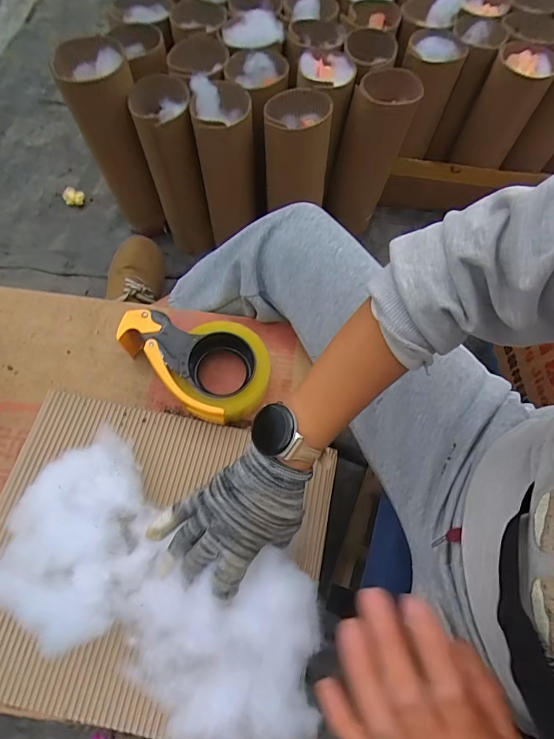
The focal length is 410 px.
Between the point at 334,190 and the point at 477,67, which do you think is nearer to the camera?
the point at 477,67

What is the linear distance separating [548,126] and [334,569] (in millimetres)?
868

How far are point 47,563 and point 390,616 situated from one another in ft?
0.912

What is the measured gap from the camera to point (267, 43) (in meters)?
0.619

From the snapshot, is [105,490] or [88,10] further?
[88,10]

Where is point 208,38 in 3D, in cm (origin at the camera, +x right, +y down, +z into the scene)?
(-9.9, -47.7, 59.4)

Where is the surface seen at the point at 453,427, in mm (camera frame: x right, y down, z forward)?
(178, 59, 418)

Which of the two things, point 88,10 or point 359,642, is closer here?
point 359,642

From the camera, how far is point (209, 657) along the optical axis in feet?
1.034

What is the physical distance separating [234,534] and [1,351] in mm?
380

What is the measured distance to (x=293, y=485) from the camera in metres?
0.335

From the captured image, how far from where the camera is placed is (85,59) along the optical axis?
0.551 metres

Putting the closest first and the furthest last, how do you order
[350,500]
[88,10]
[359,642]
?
1. [359,642]
2. [350,500]
3. [88,10]

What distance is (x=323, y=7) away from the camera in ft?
2.109

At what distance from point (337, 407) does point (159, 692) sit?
0.280 meters

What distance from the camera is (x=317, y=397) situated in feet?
1.064

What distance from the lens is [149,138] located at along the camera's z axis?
22.84 inches

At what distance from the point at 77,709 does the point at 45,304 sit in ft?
1.432

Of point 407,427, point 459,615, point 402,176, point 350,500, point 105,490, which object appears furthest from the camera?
point 402,176

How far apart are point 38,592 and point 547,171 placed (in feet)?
3.505

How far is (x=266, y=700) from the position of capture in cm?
31.7

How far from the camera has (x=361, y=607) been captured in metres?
0.230

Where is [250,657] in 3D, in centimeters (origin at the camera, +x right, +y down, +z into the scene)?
(-2.0, 22.2, 31.9)
